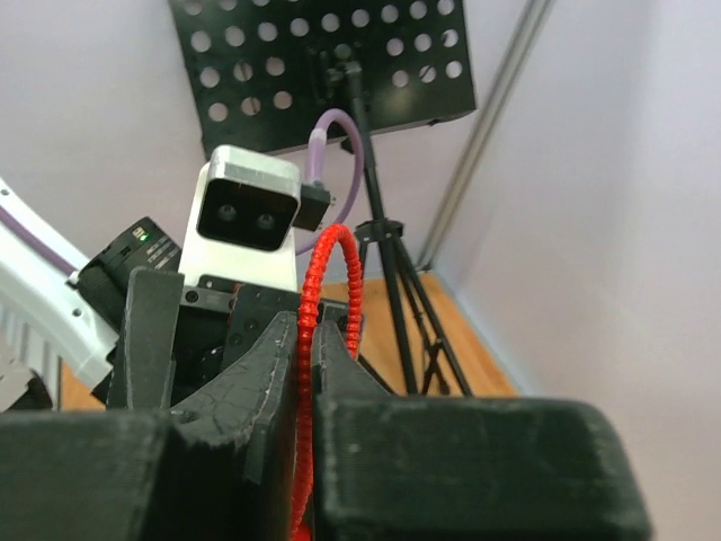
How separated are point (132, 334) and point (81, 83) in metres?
0.563

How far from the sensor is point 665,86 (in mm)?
628

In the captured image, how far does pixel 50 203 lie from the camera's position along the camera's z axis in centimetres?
68.5

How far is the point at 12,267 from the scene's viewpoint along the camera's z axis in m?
0.295

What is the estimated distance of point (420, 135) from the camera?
0.873 metres

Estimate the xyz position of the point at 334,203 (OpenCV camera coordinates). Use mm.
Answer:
(-50, -123, 886)

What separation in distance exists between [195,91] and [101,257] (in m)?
0.397

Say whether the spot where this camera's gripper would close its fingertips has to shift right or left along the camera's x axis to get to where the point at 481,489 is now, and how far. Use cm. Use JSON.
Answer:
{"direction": "right", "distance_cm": 2.4}

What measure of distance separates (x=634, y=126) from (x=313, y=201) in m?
0.613

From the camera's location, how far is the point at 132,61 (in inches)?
23.73

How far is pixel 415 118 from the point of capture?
0.697 meters

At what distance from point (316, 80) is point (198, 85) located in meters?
0.151

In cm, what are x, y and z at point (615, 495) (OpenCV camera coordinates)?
(1.6, 1.5, 3.2)

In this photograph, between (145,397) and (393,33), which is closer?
(145,397)

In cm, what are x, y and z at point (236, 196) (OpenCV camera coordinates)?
(-5.5, -3.2, 20.9)

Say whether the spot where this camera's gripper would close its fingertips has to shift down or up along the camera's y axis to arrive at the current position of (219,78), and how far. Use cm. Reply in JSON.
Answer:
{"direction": "up", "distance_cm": 25.9}

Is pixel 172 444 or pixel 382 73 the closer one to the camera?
pixel 172 444

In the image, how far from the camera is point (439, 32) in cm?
68.4

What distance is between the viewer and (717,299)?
59.8cm

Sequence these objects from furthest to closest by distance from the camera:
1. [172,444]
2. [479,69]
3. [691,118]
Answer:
[479,69] > [691,118] > [172,444]

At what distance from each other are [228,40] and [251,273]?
47.4cm

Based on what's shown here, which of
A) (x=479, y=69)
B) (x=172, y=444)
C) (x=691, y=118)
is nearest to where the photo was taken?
(x=172, y=444)

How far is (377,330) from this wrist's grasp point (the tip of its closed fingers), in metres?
0.742

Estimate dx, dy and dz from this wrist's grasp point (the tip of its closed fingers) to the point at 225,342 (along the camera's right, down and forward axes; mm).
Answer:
(-45, 15, 67)

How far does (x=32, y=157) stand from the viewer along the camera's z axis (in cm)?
63.1

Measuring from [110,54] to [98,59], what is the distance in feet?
0.054
